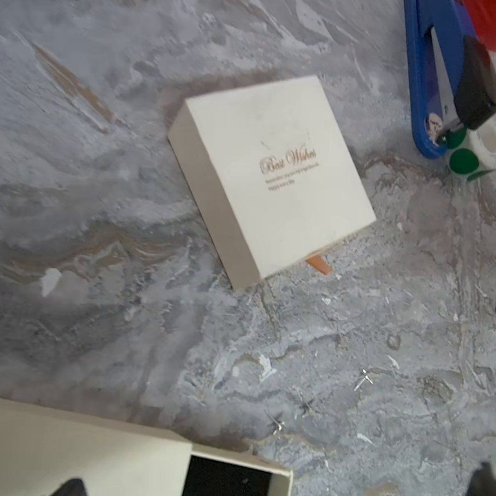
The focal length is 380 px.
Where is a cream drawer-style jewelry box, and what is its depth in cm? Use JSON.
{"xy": [258, 145], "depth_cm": 19.9}
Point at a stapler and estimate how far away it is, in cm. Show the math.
Location: (450, 67)
Edge pixels: (408, 66), (490, 61)
Span in pixels = √((490 - 408)² + (66 - 61)²) = 82 px
True span ≈ 6.6 cm
Depth = focal length × true span / span in pixels = 380 × 6.6 / 82 = 30.6 cm
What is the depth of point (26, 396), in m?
0.161
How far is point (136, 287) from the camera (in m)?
0.191
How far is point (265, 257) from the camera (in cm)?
18.9
